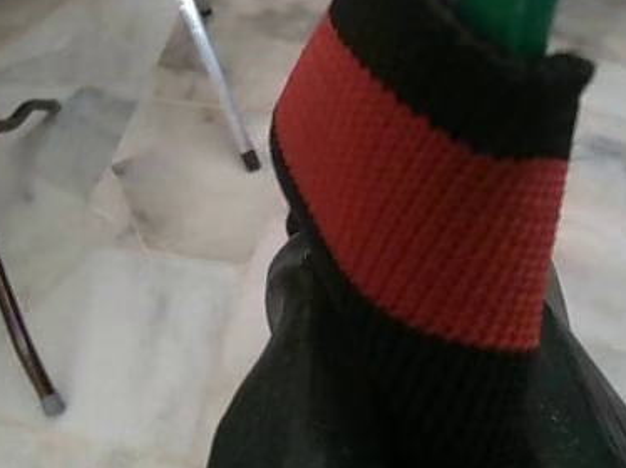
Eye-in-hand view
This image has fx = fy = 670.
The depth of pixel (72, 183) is 1081 millimeters.
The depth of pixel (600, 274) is 840 millimeters.
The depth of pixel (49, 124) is 1183 millimeters.
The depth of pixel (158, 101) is 1170 millimeters.
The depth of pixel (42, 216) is 1048 millimeters.
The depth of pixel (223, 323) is 891 millimeters.
